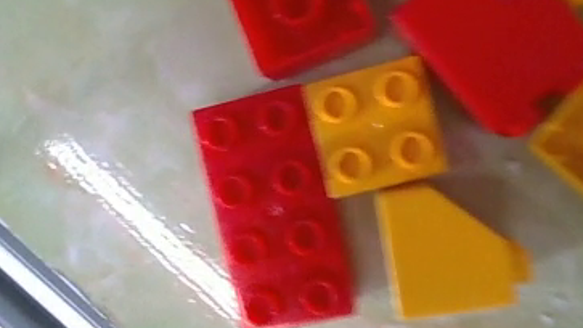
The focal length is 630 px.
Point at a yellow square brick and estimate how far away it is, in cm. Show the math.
Location: (373, 118)
Endpoints: (315, 142), (433, 113)
Apparent size = √((433 - 315)² + (142 - 113)²) = 122 px
Real size ≈ 3.2 cm
Depth = focal length × real size / apparent size = 630 × 3.2 / 122 = 16.5 cm
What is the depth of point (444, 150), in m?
0.181
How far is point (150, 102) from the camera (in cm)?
19.1
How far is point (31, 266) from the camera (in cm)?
19.8
